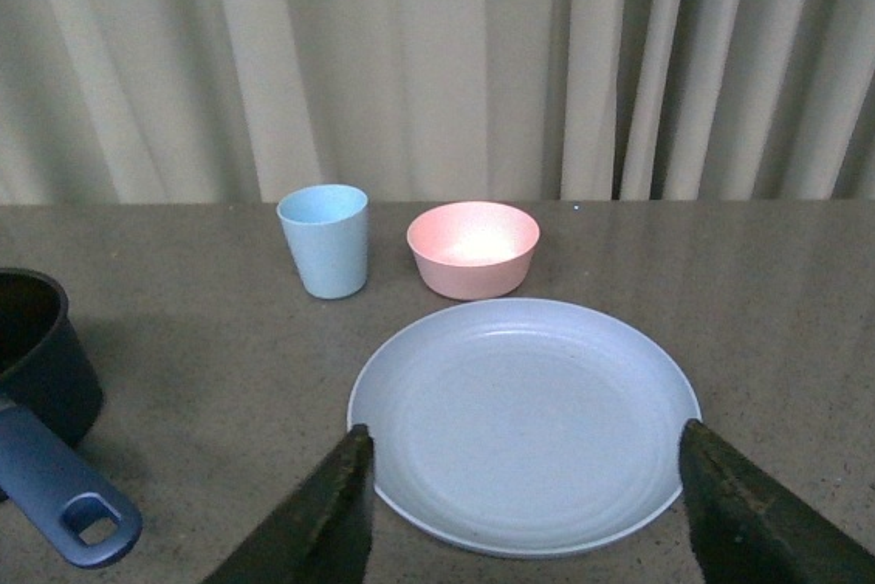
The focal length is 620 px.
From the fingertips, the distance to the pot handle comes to 26 cm.
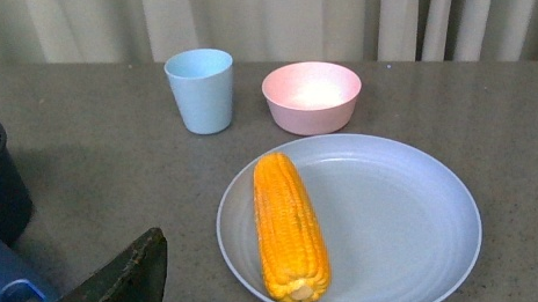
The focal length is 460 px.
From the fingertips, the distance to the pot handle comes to 26 cm.
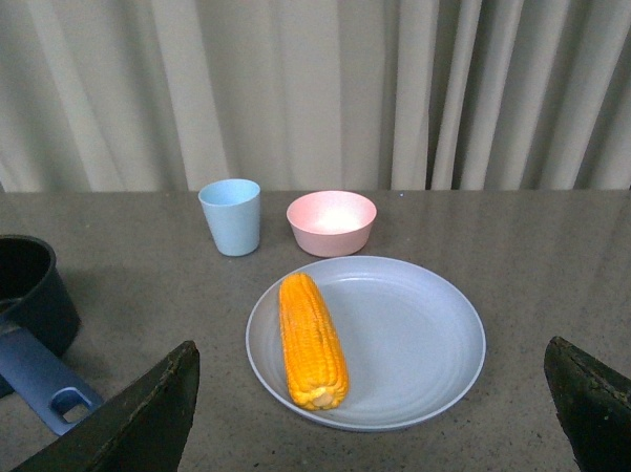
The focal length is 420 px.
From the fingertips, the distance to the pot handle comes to 27 cm.
